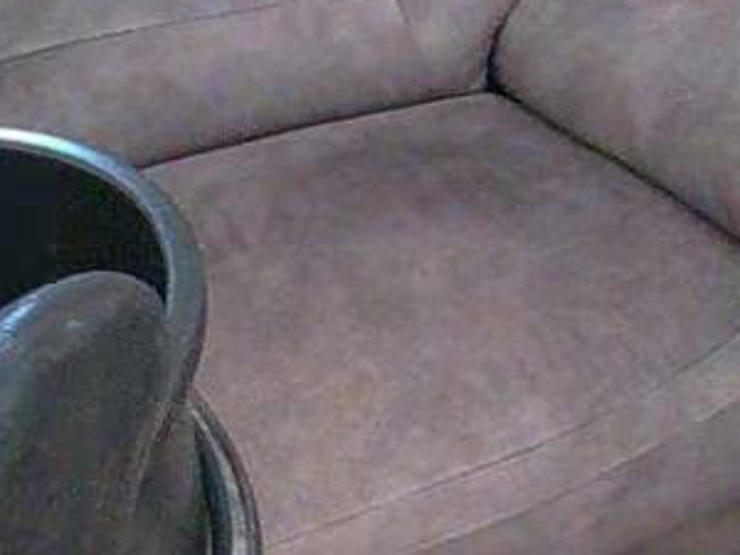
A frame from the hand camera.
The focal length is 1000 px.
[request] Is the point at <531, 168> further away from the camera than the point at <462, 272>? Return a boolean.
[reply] true
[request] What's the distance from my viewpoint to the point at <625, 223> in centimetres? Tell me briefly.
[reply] Around 79.2 cm.
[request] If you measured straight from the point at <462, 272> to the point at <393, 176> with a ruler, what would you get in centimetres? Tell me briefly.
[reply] Somewhere around 16.7 cm.
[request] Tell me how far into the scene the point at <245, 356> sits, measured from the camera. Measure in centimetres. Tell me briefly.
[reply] Estimated at 68.8 cm.
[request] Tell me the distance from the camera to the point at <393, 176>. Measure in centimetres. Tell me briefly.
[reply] Maybe 87.8 cm.
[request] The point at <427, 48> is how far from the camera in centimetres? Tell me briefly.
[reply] The point at <427, 48> sits about 103.2 cm away.
